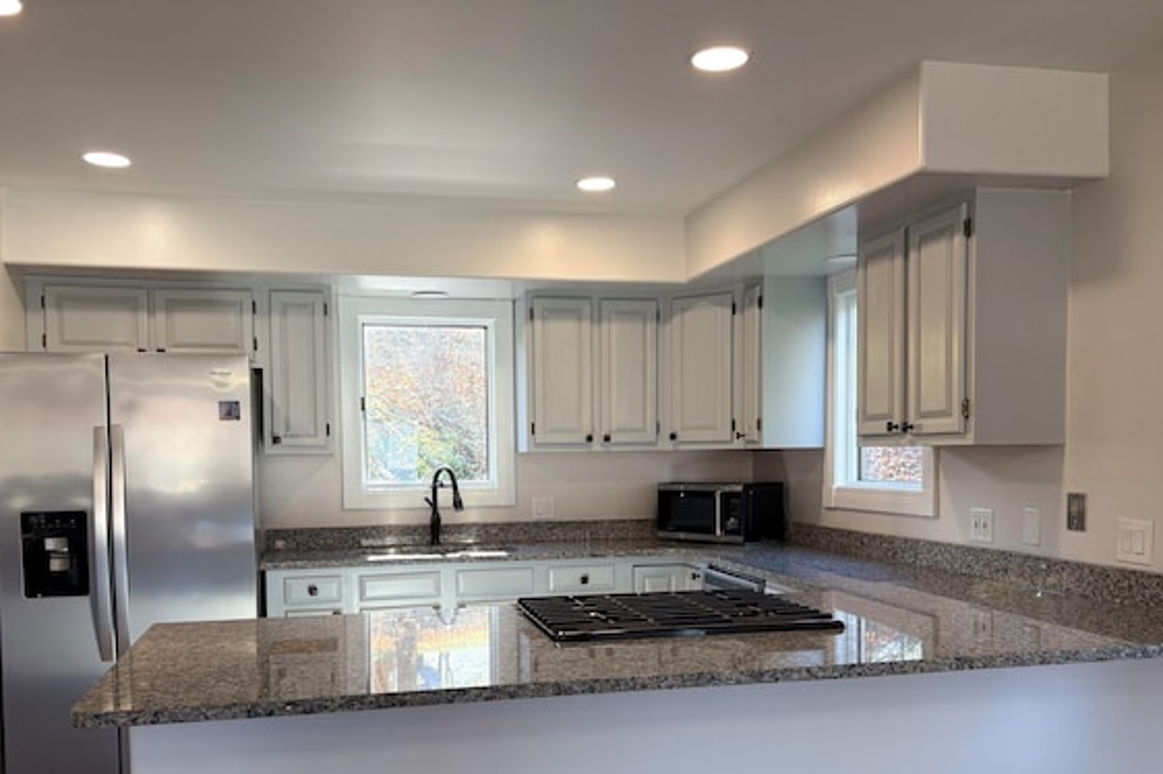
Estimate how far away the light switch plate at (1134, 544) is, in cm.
244.5
